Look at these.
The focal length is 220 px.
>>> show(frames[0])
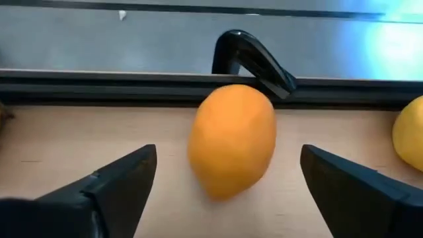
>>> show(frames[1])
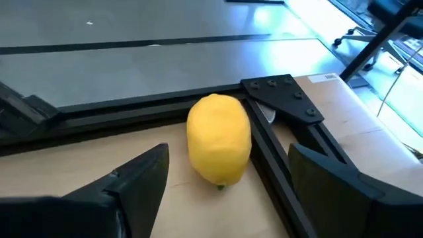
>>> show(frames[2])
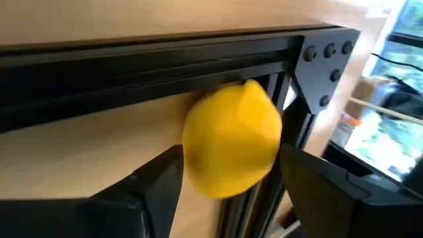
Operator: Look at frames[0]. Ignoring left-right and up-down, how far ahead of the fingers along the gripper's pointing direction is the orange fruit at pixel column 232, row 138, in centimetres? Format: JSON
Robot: {"result_cm": 1.9}
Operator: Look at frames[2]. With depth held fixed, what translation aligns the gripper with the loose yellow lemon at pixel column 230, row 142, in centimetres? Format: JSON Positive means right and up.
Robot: {"right_cm": -0.2, "up_cm": 1.0}
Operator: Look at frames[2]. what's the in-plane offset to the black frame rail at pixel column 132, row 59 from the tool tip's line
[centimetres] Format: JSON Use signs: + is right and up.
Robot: {"right_cm": -4.1, "up_cm": 4.8}
